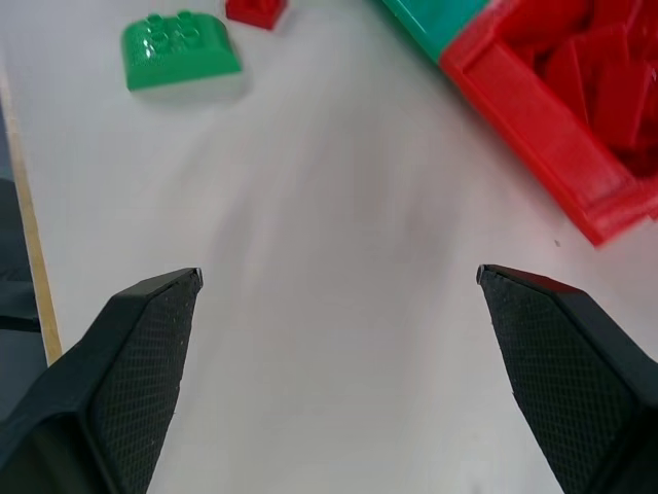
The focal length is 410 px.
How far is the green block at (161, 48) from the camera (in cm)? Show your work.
Real size ≈ 5.3 cm
Opposite edges: (124, 55), (227, 37)
Size in the image = √((227 - 124)² + (55 - 37)²) = 105 px
Depth = focal length × real size / size in the image = 410 × 5.3 / 105 = 20.7 cm
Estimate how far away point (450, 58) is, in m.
0.218
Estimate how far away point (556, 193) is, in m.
0.212
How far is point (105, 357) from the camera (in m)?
0.060
